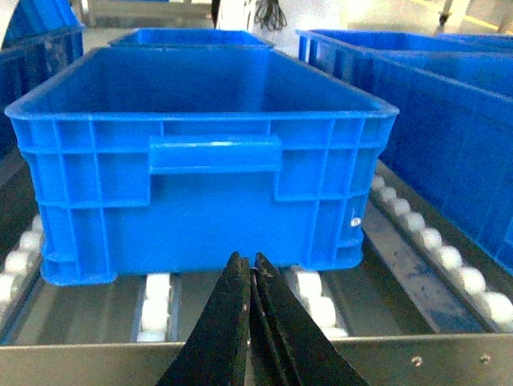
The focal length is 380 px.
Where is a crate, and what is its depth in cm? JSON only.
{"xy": [170, 160], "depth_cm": 28.9}
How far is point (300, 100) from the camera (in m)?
0.535
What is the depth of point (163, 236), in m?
0.340
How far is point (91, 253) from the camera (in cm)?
33.8
